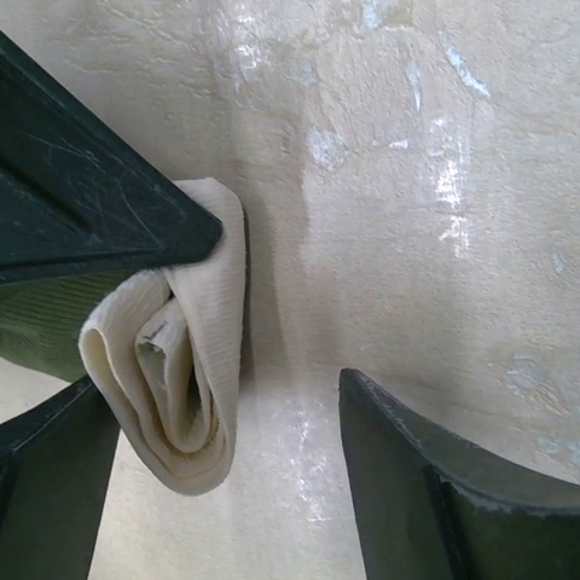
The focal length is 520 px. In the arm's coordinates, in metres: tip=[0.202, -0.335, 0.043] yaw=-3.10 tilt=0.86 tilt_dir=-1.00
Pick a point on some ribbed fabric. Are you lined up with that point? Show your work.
Ribbed fabric: pixel (161, 332)
Going straight down, the gripper lands at: (229, 378)
Offset right in the picture ≈ -0.009 m
Offset up in the picture ≈ 0.015 m
Picture right, in the arm's axes = (cos(yaw), sin(yaw)) = (cos(-3.10), sin(-3.10)) = (-0.999, -0.042)
Picture up, in the arm's axes = (-sin(yaw), cos(yaw)) = (0.042, -0.999)
Move = offset right · picture right + offset up · picture up = -0.009 · (-0.999, -0.042) + 0.015 · (0.042, -0.999) = (0.010, -0.015) m
Target = tip + move = (0.202, -0.335) + (0.010, -0.015) = (0.212, -0.350) m
Length of the move = √(0.010² + (-0.015)²) = 0.018 m
Lined up (within 0.02 m)? 0.018 < 0.02, so yes
